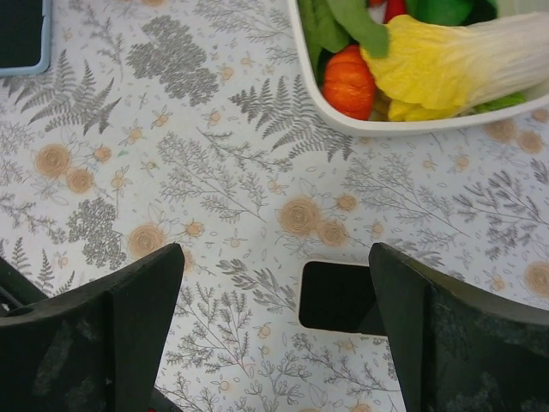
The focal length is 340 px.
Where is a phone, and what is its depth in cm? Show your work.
Pixel: (338, 300)
Endpoints: (340, 331), (347, 263)
Apparent size = √((347 − 340)² + (331 − 263)²) = 68 px
Actual size ≈ 7.0 cm
Depth = focal length × actual size ÷ apparent size = 340 × 7.0 ÷ 68 = 35.0 cm
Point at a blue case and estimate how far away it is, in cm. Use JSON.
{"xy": [40, 68], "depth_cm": 39.3}
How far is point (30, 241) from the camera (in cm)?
36.7
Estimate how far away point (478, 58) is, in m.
0.310
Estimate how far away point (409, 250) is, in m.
0.374
